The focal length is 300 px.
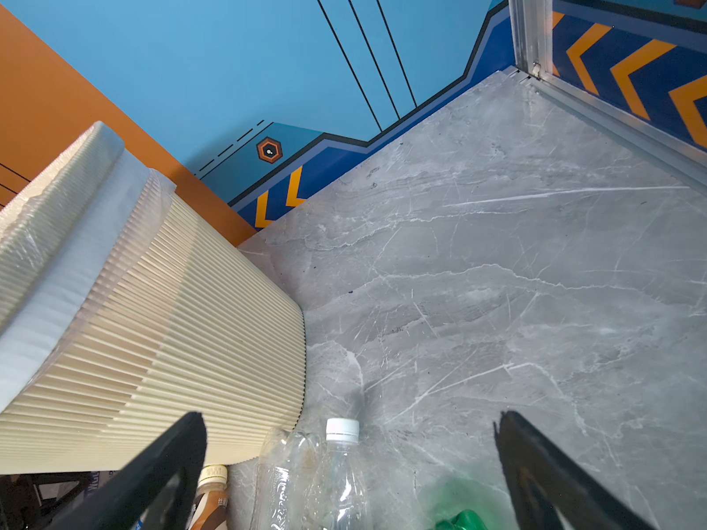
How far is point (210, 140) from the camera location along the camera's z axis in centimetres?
49.3

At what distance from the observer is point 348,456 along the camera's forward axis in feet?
1.027

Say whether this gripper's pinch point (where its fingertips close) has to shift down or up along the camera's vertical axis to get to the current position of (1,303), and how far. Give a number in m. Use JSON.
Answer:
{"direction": "up", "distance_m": 0.030}

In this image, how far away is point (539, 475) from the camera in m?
0.075

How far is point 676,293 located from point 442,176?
276 mm

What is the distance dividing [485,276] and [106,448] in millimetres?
371

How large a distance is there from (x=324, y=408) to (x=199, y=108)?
45.2 cm

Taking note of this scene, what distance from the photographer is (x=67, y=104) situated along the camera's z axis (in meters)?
0.416

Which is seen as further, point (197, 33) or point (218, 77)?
point (218, 77)

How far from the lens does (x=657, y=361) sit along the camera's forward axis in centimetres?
23.6

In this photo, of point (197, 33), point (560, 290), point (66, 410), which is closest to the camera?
point (66, 410)

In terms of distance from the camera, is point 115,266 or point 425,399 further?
point 425,399

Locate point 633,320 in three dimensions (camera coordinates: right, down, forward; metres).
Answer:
(0.235, 0.044, 0.254)

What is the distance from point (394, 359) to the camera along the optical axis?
0.341m

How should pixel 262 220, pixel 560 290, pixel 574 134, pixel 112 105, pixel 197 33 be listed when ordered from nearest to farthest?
1. pixel 560 290
2. pixel 574 134
3. pixel 197 33
4. pixel 112 105
5. pixel 262 220

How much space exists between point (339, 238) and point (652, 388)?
38.0 centimetres

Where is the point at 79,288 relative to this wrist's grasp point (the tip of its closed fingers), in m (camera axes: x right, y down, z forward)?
(-0.166, -0.035, 0.085)

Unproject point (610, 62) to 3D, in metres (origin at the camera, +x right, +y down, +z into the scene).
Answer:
(0.335, -0.247, 0.386)

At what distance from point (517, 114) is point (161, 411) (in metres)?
0.532

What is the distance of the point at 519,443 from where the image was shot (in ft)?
0.275

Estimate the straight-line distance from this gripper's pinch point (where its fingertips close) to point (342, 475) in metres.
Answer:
0.259

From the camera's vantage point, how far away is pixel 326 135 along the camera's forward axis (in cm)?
53.4

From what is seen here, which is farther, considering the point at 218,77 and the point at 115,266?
the point at 218,77

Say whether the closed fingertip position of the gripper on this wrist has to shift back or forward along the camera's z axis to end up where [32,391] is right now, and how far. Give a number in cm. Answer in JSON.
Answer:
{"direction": "forward", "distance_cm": 7.2}

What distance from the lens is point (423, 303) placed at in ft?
1.171

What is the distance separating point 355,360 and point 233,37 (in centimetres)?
44.3

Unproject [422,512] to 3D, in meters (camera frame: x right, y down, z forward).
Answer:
(0.059, 0.200, 0.262)
